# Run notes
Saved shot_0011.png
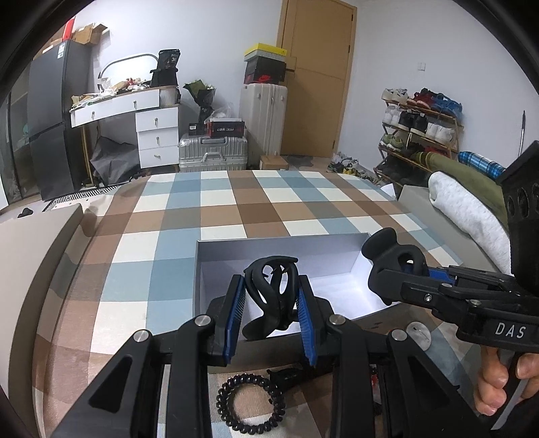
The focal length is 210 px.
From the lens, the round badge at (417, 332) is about 17.4 cm away.
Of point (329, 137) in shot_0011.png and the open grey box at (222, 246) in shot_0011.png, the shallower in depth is the open grey box at (222, 246) in shot_0011.png.
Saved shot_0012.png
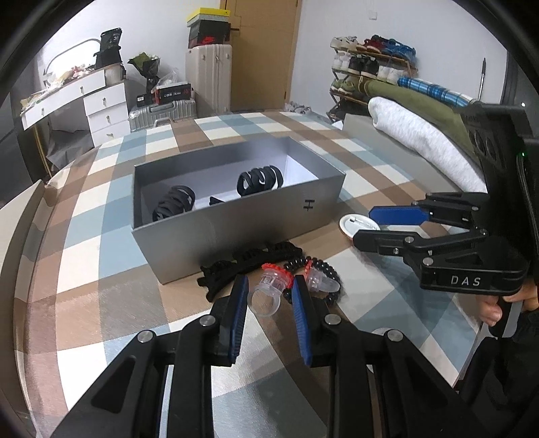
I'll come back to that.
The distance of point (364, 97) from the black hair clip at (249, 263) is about 162.8 cm.
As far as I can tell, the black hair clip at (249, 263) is 16.7 cm from the camera.
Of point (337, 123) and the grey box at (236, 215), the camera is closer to the grey box at (236, 215).
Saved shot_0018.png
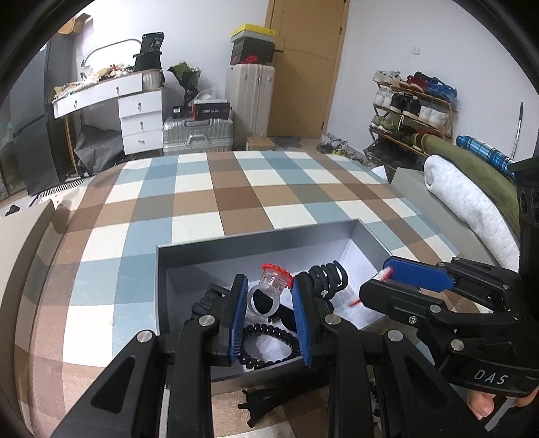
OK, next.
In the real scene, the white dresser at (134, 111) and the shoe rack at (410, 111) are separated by 190.3 cm, point to point.
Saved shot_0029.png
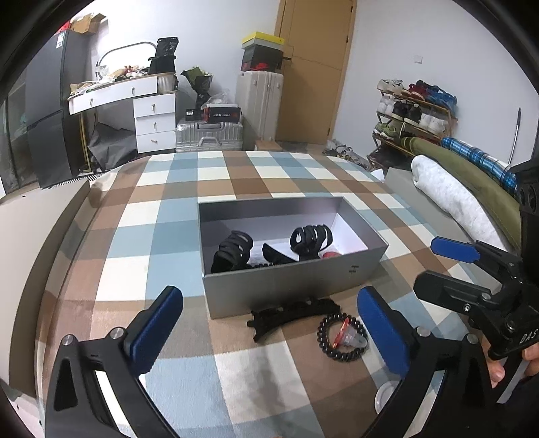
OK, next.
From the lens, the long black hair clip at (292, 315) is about 17.9 cm away.
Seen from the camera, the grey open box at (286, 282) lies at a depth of 16.8 cm.
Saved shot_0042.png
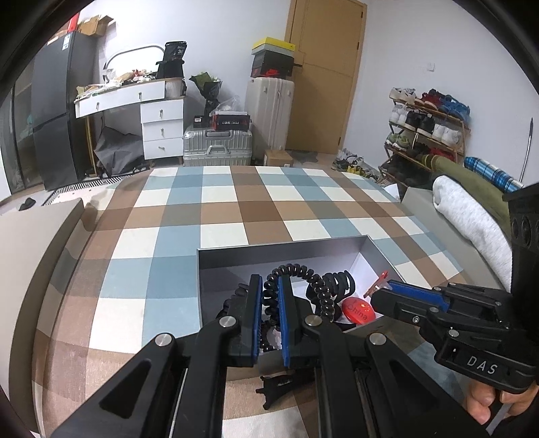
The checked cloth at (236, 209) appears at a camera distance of 34.2 cm.
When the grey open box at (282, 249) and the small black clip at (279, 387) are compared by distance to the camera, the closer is the small black clip.
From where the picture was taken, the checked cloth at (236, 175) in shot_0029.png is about 41.2 cm away.
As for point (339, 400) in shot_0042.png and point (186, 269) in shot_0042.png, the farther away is point (186, 269) in shot_0042.png.
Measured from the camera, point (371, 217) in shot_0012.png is 18.8 cm away.
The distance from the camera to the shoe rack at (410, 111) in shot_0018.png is 96.3 cm.
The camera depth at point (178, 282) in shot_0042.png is 21.1 cm.
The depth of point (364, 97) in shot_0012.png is 119.8 cm.
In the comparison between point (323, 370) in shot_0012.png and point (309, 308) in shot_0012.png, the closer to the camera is point (309, 308) in shot_0012.png.
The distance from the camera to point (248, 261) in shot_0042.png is 19.0 cm.
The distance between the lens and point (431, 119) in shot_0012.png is 26.2 cm.
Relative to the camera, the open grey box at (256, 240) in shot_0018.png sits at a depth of 16.2 cm.
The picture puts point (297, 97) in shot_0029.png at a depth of 188.6 cm.
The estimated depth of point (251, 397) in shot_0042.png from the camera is 12.7 cm.
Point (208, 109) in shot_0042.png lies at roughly 153.1 cm from the camera.
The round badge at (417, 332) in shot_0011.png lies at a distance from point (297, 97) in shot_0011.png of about 223.5 cm.
